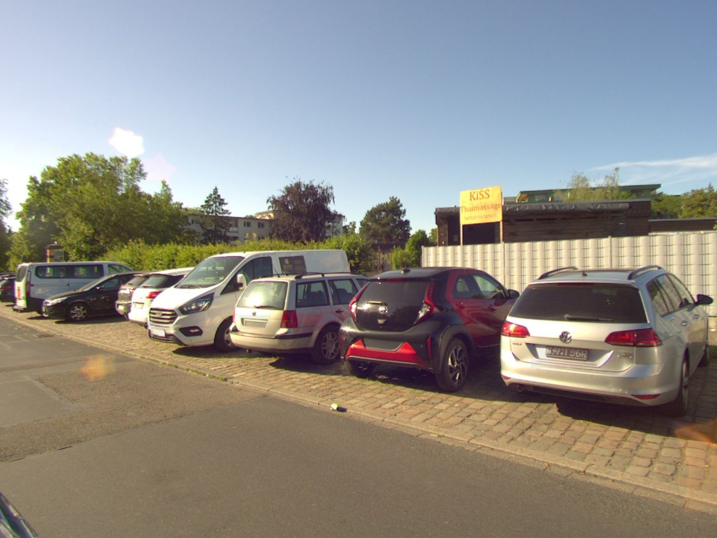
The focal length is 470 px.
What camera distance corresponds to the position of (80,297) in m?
15.3

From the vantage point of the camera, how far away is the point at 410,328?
222 inches

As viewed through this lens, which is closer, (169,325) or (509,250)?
(169,325)

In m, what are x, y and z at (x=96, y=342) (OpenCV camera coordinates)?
(-6.16, 1.67, 11.05)

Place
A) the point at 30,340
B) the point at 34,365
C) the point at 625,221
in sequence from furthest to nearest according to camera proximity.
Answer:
the point at 625,221 → the point at 30,340 → the point at 34,365

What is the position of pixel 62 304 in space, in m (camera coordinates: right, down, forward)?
(-9.45, 1.08, 15.00)

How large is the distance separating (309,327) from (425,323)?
2.30m

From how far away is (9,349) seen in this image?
10.0 meters

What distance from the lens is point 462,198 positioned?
1278cm

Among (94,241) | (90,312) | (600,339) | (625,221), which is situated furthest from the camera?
(94,241)

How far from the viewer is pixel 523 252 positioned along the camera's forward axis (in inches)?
460

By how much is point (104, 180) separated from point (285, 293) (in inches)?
1200

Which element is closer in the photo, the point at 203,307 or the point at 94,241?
the point at 203,307

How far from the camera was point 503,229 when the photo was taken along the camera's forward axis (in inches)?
535

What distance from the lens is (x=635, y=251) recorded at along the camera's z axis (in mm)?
9992

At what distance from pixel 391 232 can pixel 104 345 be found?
227 ft

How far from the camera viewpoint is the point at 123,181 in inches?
1445

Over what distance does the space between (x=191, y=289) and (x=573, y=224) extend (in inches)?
404

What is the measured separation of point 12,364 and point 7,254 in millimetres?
83038

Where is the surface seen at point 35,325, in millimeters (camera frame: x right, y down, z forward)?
(-10466, 1776, 15215)

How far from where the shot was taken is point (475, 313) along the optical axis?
625 cm

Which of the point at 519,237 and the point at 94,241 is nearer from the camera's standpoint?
the point at 519,237

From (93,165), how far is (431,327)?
34.2 metres
